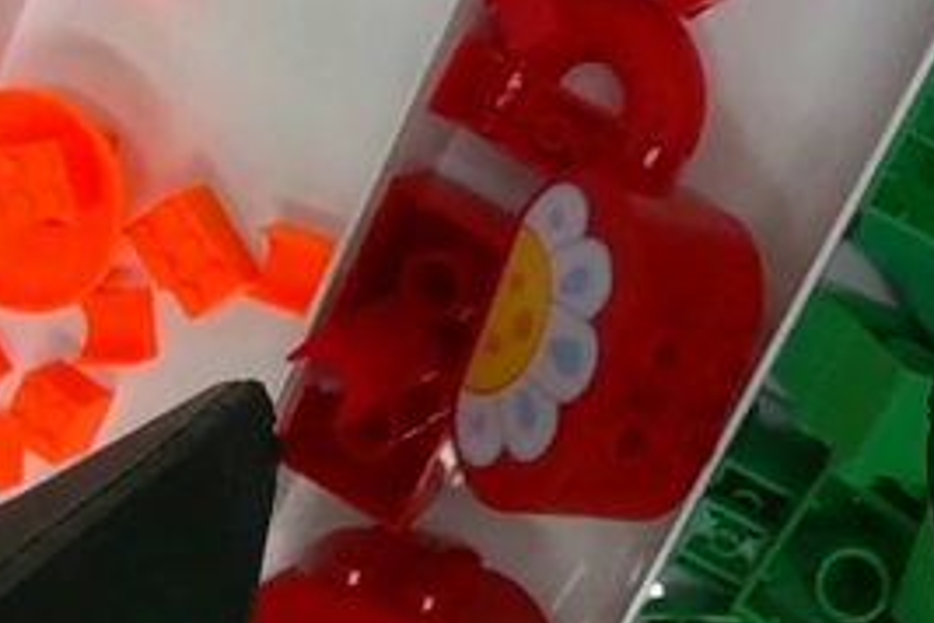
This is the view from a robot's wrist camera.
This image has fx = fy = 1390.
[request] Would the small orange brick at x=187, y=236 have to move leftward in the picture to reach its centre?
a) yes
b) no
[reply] b
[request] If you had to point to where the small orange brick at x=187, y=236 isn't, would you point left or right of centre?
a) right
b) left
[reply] a
